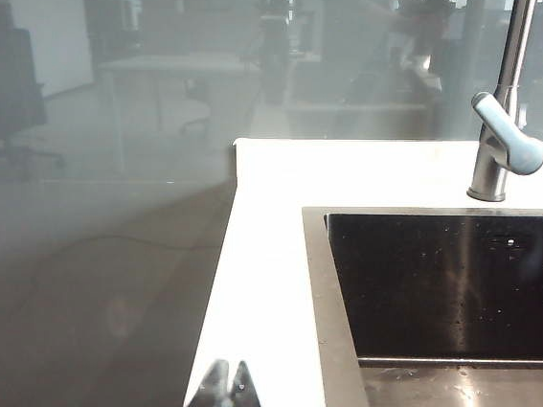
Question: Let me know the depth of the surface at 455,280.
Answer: 53.4 centimetres.

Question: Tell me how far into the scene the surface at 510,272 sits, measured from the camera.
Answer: 52.8 centimetres.

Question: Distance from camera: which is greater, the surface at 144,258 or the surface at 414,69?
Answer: The surface at 144,258.

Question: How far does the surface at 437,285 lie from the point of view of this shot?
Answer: 53.7 centimetres.

